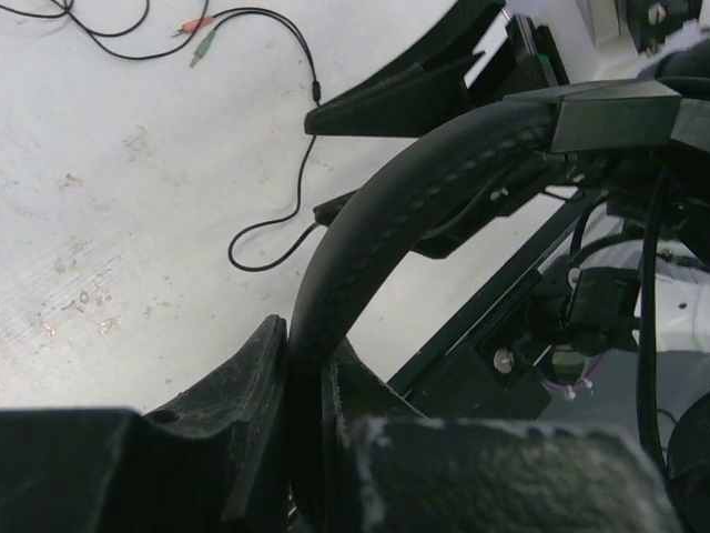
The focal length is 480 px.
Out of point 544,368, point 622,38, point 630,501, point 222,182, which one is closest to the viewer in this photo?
point 630,501

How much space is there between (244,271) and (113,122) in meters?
0.187

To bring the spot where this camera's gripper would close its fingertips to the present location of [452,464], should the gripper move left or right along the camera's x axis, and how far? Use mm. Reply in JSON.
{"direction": "right", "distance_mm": 22}

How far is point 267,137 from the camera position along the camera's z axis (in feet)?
1.654

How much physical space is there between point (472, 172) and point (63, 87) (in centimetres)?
46.4

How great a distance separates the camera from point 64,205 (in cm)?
41.2

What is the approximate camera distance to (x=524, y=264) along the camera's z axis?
0.632 meters

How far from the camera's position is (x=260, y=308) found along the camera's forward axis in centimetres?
47.8

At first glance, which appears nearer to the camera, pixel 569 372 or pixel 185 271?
pixel 185 271

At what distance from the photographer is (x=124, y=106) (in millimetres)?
445

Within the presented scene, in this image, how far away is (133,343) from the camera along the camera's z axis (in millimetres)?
423

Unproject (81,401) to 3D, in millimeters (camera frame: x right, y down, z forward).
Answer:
(-239, 118, 399)

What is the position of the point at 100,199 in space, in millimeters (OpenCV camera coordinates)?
(-235, -62, 426)

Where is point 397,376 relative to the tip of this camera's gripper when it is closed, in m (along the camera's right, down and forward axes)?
(0.062, 0.104, 0.388)

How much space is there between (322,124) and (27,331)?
1.028 feet

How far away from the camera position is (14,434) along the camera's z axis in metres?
0.032

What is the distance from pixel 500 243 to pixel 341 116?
0.399 meters

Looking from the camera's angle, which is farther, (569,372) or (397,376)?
(569,372)

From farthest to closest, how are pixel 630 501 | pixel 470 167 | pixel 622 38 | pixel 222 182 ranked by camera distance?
1. pixel 222 182
2. pixel 622 38
3. pixel 470 167
4. pixel 630 501

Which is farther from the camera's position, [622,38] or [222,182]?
[222,182]

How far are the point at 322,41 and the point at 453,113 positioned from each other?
31.9 centimetres

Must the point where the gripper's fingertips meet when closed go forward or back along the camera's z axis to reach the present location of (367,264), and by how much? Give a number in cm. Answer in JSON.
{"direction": "back", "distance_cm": 5.3}

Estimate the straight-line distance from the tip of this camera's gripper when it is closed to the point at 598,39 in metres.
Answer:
0.173

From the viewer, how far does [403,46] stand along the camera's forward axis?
59.4 centimetres

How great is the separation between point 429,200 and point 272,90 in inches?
18.34

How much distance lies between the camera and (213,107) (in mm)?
483

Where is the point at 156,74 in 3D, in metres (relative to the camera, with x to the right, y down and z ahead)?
(-0.196, -0.189, 0.462)
